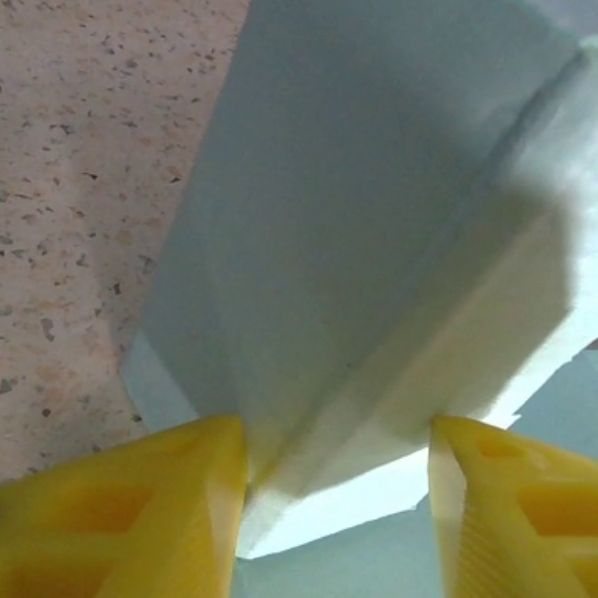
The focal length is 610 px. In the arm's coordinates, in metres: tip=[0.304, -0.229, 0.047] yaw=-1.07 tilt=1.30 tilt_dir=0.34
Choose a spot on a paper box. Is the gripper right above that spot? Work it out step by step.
Paper box: at (360, 162)
Where the gripper would land: (336, 448)
Offset right in the picture ≈ -0.021 m, after correcting for the viewing angle (in raw pixels, the point is right of the landing spot)
Offset up in the picture ≈ 0.010 m
Picture right, in the arm's axes = (cos(yaw), sin(yaw)) = (cos(-1.07), sin(-1.07)) = (0.480, -0.877)
Picture up, in the arm's axes = (-sin(yaw), cos(yaw)) = (0.877, 0.480)
Move = offset right × picture right + offset up × picture up = -0.021 × (0.480, -0.877) + 0.010 × (0.877, 0.480) = (-0.001, 0.023) m
Goal = tip + move = (0.304, -0.229) + (-0.001, 0.023) = (0.303, -0.206) m
Length of the move = √((-0.001)² + 0.023²) = 0.023 m
Lined up (within 0.02 m)? 0.023 ≥ 0.02, so no
